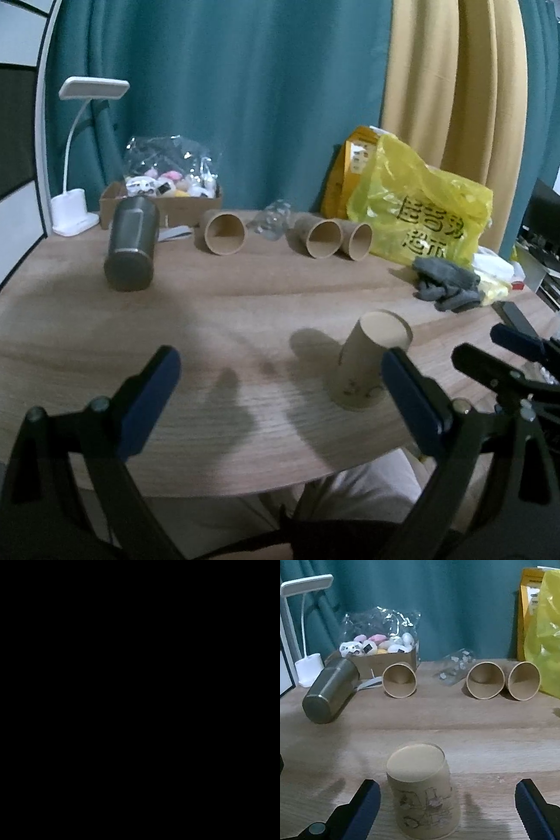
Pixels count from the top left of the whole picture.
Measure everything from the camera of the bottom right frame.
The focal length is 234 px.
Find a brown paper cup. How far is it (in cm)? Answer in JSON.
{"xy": [423, 794], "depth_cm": 17.9}
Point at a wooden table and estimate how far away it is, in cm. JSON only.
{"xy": [489, 734], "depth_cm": 34.8}
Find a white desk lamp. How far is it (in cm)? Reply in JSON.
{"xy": [309, 670], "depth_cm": 59.9}
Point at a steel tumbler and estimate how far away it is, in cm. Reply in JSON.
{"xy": [330, 696], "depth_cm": 39.4}
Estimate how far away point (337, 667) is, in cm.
44.7
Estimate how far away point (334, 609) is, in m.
0.572
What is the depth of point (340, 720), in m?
0.417
